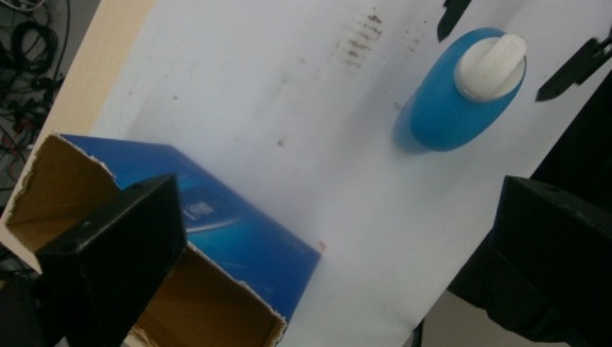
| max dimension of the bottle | 3.2 inches |
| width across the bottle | 1.9 inches |
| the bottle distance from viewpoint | 7.2 inches |
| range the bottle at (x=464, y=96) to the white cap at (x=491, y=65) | 0.9 inches |
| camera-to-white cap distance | 6.5 inches |
